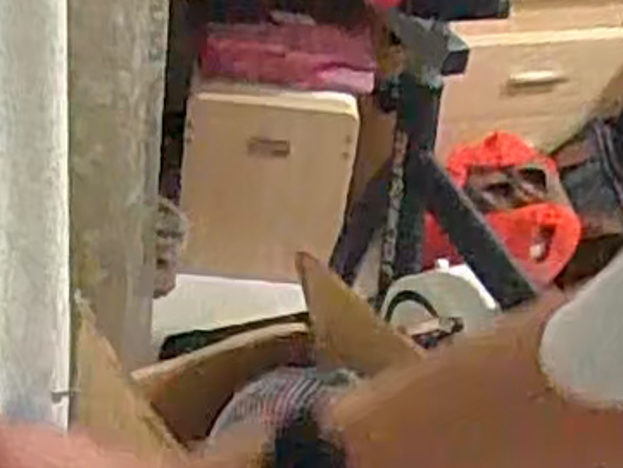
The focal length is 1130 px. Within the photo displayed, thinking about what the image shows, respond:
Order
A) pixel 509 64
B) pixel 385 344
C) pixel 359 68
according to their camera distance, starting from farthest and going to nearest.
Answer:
pixel 509 64 → pixel 359 68 → pixel 385 344

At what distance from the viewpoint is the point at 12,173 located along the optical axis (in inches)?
50.46

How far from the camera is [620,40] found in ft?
7.486

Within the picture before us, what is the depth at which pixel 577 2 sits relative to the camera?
222.6 centimetres

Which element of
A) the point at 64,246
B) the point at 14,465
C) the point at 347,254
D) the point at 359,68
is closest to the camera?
the point at 14,465

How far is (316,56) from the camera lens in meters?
1.913

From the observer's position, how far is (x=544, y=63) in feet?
7.403

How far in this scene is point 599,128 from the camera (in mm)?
2315

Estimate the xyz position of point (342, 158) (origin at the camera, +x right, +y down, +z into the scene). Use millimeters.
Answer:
(55, -135, 2011)

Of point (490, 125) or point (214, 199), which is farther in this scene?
point (490, 125)

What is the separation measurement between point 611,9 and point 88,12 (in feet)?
4.309

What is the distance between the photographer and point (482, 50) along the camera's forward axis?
2.186 meters

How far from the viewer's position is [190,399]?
1218 mm

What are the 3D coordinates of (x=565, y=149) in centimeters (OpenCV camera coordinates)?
(51.2, -17.0, 230.5)

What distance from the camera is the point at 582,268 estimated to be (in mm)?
2305

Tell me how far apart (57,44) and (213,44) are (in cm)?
60.3

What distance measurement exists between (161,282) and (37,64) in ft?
3.013

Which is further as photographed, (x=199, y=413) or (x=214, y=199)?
(x=214, y=199)

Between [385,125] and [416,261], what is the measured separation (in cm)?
20.3

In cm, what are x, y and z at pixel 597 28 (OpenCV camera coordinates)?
(56.9, -40.8, 228.0)

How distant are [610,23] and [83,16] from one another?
132.3 centimetres

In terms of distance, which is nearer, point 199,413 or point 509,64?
point 199,413

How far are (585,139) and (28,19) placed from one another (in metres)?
1.417
